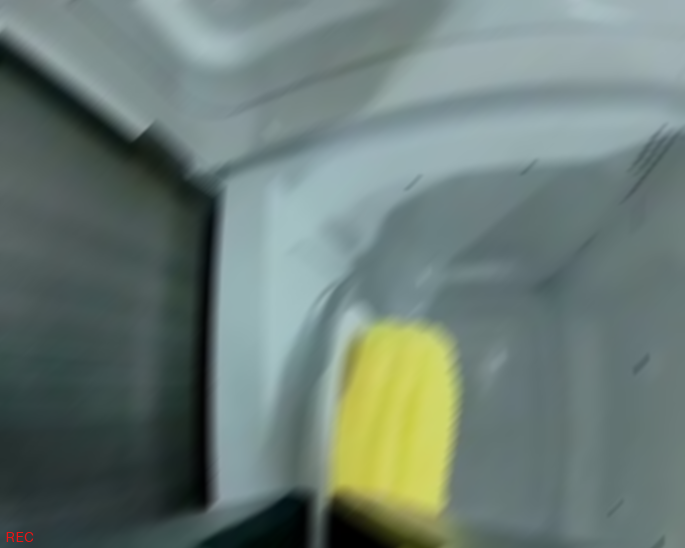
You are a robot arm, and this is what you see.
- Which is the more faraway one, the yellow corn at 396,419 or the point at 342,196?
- the point at 342,196
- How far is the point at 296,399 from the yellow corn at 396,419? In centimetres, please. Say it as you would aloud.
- four centimetres
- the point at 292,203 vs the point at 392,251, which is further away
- the point at 392,251
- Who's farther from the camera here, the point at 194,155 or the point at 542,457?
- the point at 542,457
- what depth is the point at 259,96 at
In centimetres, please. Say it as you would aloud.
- eleven centimetres
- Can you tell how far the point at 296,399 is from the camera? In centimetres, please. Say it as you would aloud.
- twelve centimetres
